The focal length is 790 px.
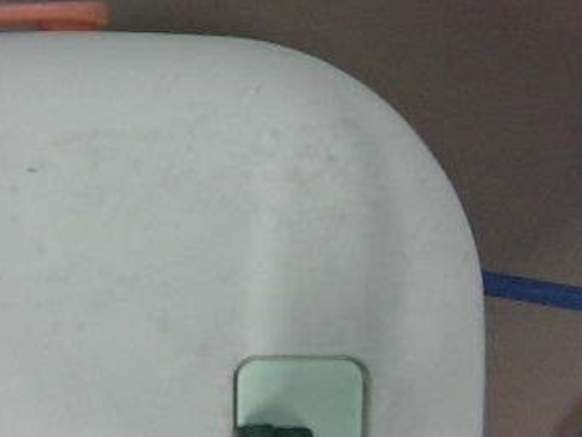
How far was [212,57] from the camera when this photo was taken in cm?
15.1

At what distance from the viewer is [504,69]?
0.32m

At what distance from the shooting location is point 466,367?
159 mm

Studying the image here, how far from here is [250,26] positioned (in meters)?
0.32

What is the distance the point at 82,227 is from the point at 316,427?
0.190ft

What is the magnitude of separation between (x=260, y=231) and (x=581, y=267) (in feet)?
0.75

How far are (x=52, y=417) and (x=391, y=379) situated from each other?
0.07m

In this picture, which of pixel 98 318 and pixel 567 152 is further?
pixel 567 152

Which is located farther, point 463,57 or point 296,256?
point 463,57

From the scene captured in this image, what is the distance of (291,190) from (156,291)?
0.03m

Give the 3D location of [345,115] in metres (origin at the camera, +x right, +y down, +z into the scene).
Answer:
(0.010, -0.019, 0.149)

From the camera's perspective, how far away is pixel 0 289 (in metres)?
0.14

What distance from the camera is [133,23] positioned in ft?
1.04

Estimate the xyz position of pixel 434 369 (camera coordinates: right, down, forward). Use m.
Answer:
(0.027, 0.029, 0.155)

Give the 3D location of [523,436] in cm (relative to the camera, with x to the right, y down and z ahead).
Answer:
(9.9, 9.3, 35.3)

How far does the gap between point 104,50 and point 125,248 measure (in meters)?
0.04

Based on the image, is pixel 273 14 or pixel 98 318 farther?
pixel 273 14

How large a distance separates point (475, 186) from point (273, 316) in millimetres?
202

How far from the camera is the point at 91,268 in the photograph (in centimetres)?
14.5

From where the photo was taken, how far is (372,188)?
147 millimetres

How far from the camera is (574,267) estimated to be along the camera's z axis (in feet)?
1.11
